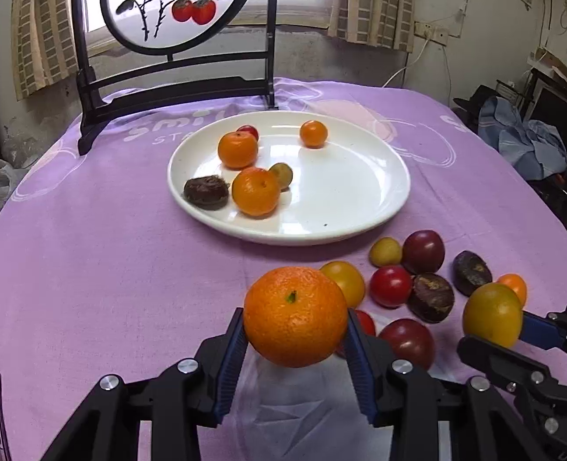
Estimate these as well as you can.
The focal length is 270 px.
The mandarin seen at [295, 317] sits 95 mm from the camera.
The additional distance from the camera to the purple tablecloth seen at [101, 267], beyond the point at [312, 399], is 60 mm.
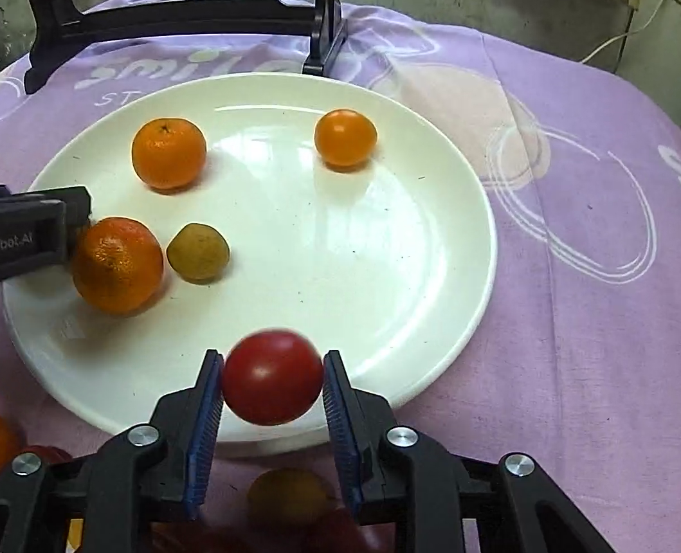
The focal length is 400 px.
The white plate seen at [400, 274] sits 194 mm from the camera.
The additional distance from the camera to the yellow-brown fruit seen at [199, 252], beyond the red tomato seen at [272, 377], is 67 mm.
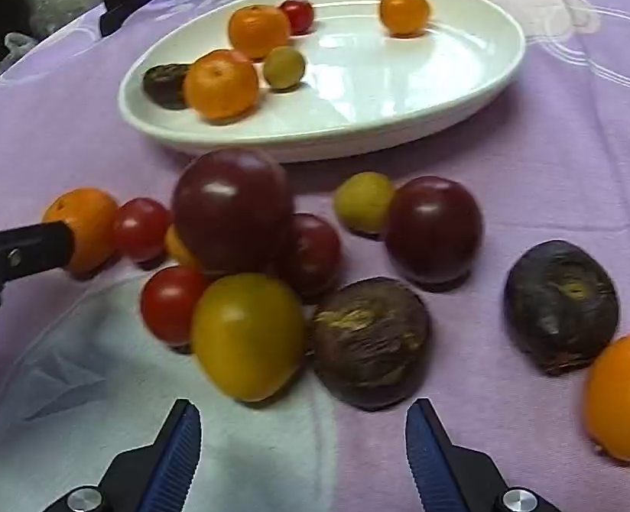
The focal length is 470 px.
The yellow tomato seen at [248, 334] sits 139 mm from the camera.
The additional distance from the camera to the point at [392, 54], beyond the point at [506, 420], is 162 mm.
